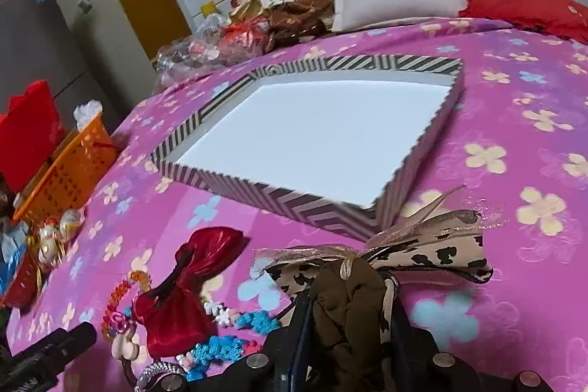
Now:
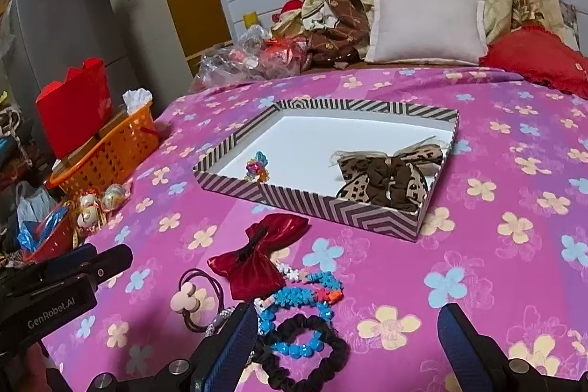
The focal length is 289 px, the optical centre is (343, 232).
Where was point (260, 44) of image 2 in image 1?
[219, 32]
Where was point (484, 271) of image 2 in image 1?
[505, 289]
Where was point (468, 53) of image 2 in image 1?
[446, 8]
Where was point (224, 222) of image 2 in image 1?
[159, 243]
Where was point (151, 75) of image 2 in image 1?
[118, 85]
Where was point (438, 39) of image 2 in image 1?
out of view
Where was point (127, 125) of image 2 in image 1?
[78, 143]
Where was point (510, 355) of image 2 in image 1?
out of view
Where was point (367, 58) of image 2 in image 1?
[334, 28]
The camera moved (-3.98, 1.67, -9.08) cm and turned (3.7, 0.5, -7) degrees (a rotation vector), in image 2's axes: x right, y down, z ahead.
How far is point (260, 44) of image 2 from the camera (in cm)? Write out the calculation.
In image 1: (219, 32)
Lens distortion: too large to triangulate
Depth by eye ≈ 89.0 cm
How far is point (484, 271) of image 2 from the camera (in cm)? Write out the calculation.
In image 1: (505, 289)
Lens distortion: too large to triangulate
Depth by eye ≈ 22.7 cm
